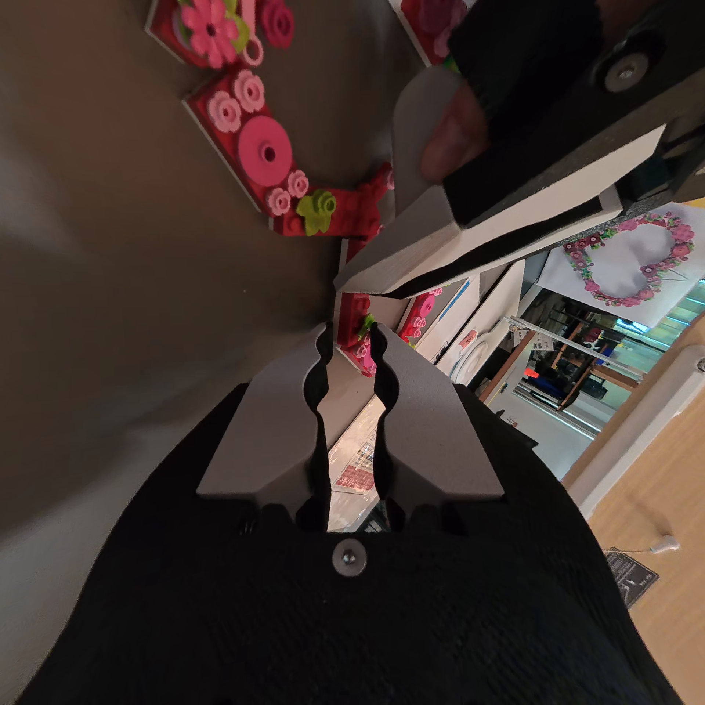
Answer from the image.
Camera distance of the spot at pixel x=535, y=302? ~157.6 inches
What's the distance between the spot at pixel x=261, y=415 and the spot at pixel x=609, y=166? ~4.1 inches
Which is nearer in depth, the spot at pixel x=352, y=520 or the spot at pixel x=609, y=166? the spot at pixel x=609, y=166
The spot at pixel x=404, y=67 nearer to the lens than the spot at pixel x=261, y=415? nope
